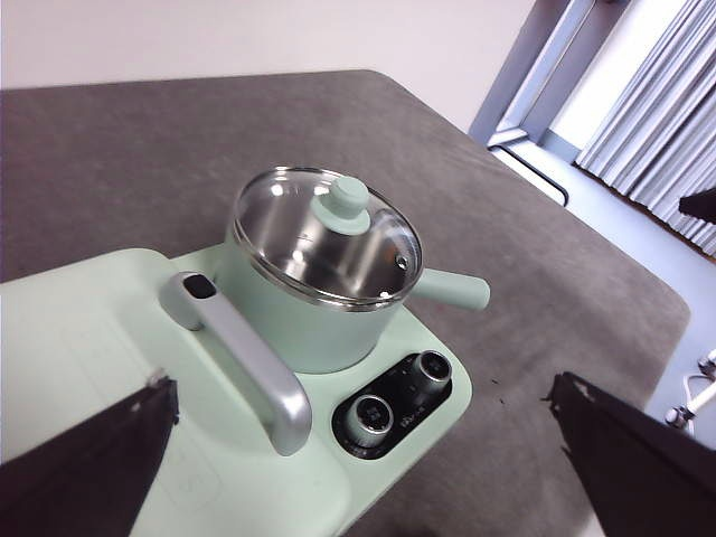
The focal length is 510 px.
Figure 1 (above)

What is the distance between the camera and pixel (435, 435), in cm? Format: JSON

{"answer_cm": 40.9}

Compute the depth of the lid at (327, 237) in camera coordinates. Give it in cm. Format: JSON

{"answer_cm": 37.6}

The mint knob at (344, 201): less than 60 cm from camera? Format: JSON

{"answer": true}

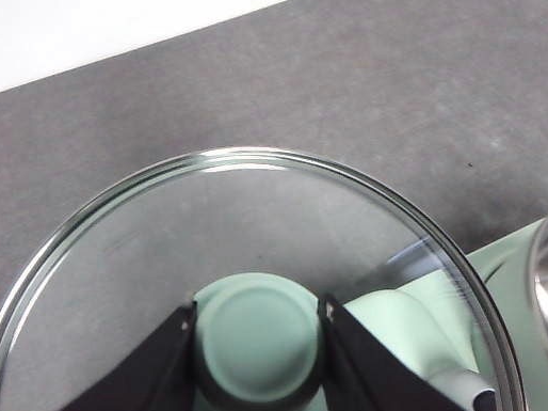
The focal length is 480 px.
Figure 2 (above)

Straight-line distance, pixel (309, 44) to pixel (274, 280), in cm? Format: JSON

{"answer_cm": 48.0}

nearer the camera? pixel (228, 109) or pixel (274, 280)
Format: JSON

{"answer": "pixel (274, 280)"}

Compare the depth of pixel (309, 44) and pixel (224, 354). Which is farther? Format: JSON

{"answer": "pixel (309, 44)"}

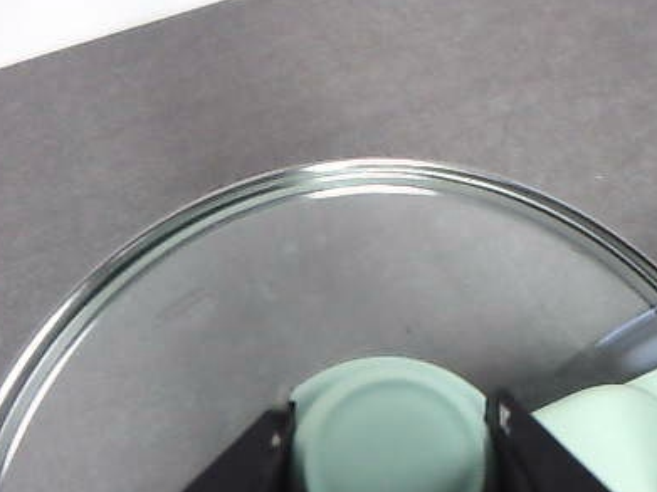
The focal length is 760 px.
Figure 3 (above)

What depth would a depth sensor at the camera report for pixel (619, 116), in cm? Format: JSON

{"answer_cm": 47.7}

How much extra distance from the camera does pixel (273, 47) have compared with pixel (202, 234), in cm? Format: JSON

{"answer_cm": 35.8}

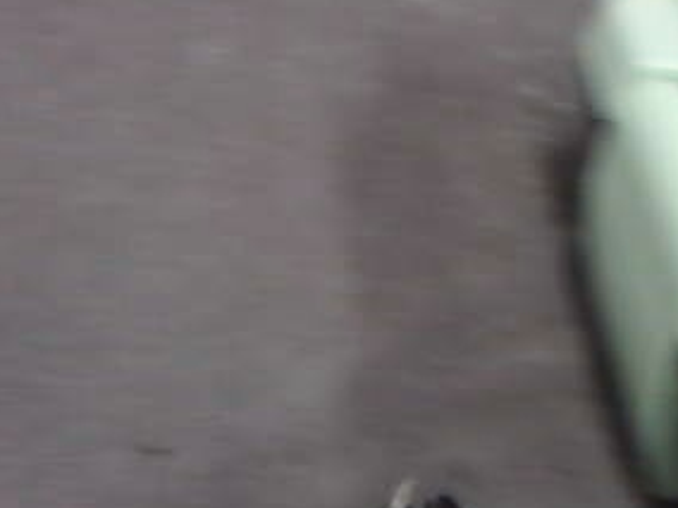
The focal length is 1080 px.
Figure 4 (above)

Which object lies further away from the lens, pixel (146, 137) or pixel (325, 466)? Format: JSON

{"answer": "pixel (146, 137)"}

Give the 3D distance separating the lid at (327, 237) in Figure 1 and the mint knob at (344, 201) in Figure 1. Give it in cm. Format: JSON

{"answer_cm": 3.0}

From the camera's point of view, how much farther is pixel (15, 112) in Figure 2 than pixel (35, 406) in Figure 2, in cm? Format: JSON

{"answer_cm": 34.0}

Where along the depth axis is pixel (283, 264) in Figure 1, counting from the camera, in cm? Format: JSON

{"answer_cm": 35.2}

